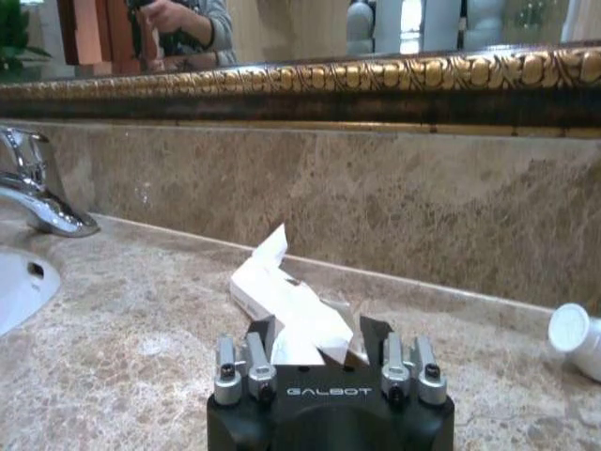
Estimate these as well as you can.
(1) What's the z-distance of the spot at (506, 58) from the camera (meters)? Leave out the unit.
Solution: 0.265
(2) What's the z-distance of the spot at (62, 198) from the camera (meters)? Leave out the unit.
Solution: 0.490
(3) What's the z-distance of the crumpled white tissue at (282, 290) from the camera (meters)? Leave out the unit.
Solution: 0.271
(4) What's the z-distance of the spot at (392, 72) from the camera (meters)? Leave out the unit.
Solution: 0.306
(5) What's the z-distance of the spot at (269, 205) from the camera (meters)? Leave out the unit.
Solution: 0.404
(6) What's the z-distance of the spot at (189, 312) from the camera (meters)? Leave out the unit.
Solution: 0.297
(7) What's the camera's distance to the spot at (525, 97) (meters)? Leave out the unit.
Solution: 0.266
